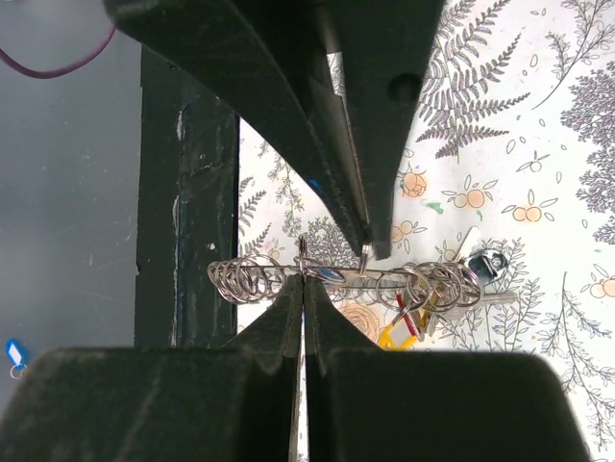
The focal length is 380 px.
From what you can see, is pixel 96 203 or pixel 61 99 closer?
pixel 96 203

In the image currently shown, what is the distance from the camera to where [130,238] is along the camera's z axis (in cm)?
39.6

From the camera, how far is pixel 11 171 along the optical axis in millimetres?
507

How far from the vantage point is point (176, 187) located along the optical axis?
37.6 cm

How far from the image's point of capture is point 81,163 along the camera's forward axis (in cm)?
44.3

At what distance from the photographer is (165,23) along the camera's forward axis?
0.064 m

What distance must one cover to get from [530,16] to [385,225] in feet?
0.751

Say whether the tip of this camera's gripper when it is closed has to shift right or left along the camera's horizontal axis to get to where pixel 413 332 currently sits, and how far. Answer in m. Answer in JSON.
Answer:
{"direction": "right", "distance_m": 0.075}

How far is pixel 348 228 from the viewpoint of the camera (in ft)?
0.448

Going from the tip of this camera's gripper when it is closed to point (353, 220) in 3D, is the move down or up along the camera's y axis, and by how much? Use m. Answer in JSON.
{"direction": "up", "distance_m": 0.024}

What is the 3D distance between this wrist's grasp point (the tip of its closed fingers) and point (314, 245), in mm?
158

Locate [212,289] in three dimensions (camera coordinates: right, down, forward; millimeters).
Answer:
(-88, 50, 348)

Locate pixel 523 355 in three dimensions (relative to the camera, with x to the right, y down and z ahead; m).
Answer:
(0.020, 0.011, 0.034)

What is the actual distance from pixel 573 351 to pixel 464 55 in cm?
21.2

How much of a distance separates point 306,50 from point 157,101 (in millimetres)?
353

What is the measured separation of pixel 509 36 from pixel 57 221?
0.500 m

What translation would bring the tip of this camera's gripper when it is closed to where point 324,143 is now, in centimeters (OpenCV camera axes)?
(0.6, -4.5, -4.3)

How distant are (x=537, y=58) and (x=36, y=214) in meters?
0.553

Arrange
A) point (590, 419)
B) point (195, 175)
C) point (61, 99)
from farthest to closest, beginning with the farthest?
point (61, 99), point (195, 175), point (590, 419)

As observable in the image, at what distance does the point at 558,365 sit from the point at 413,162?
163 mm

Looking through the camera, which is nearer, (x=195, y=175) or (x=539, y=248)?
(x=539, y=248)

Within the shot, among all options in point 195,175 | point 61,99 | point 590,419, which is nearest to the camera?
point 590,419

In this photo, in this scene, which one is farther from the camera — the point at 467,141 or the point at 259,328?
the point at 467,141

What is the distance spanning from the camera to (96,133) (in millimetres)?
436

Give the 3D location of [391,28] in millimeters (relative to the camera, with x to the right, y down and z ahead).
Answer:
(16, -38, 69)

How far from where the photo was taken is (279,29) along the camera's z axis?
8.0cm

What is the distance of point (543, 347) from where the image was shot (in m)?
0.236
